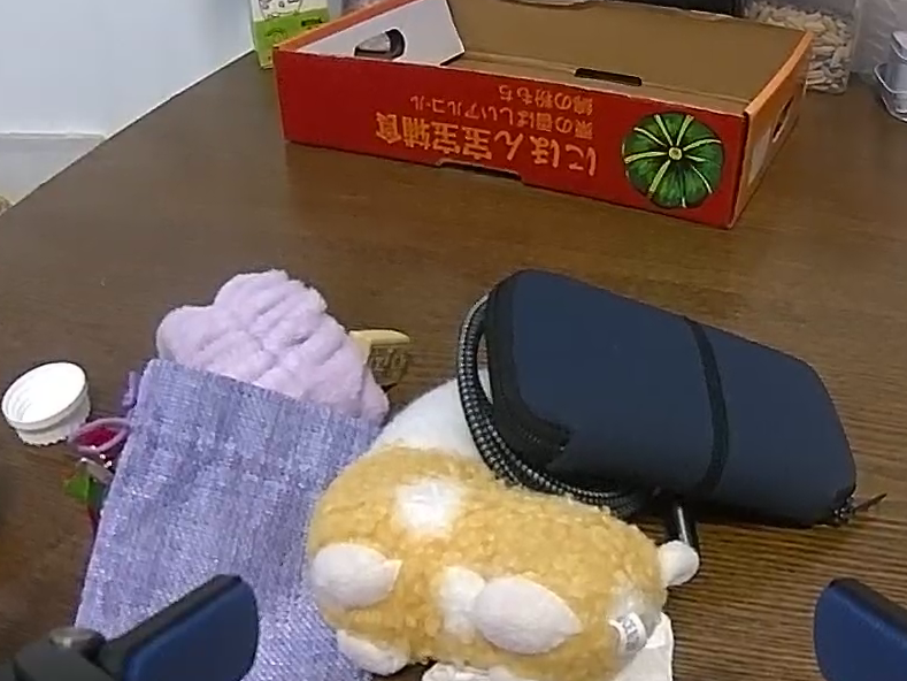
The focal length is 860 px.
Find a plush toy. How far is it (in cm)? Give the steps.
Pixel: (444, 561)
Opposite edges: (336, 478), (618, 671)
Span in pixels = √((618 − 336)² + (671 − 478)²) = 342 px
Physical span ≈ 9.4 cm
Distance = focal length × physical span ÷ span in pixels = 860 × 9.4 ÷ 342 = 23.6 cm
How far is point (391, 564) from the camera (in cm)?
21.8
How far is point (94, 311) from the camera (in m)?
0.407
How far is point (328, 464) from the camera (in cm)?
27.8
